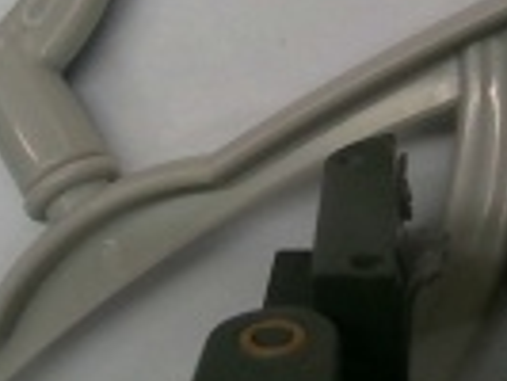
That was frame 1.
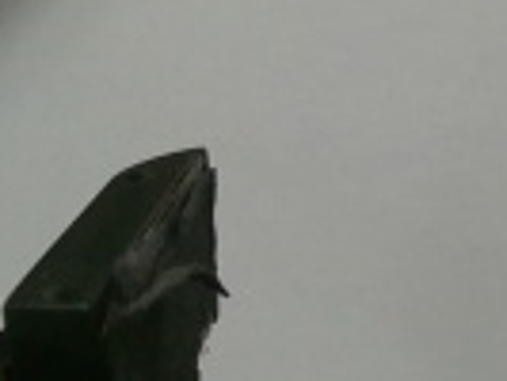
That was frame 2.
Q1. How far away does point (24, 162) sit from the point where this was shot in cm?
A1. About 33.9 cm.

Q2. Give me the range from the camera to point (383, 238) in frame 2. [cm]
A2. About 24.1 cm.

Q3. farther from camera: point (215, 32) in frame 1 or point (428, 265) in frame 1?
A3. Point (215, 32) in frame 1.

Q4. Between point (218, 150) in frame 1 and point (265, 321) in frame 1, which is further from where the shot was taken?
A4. Point (218, 150) in frame 1.

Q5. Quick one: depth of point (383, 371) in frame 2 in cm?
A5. About 21.7 cm.

